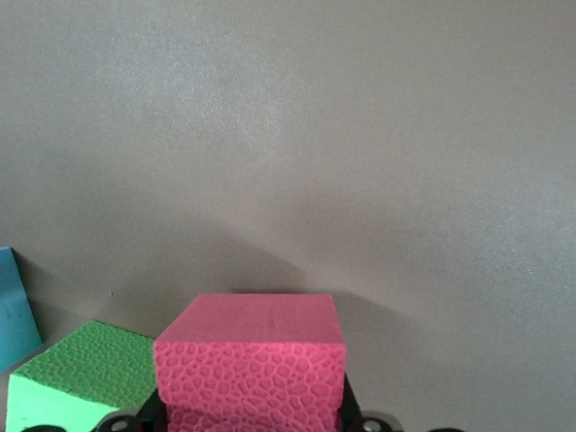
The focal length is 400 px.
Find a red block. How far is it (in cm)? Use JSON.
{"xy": [249, 365], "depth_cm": 12.7}
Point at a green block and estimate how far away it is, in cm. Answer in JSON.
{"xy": [96, 373], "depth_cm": 18.2}
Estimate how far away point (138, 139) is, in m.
0.197
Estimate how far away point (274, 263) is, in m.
0.203
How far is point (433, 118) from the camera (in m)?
0.180
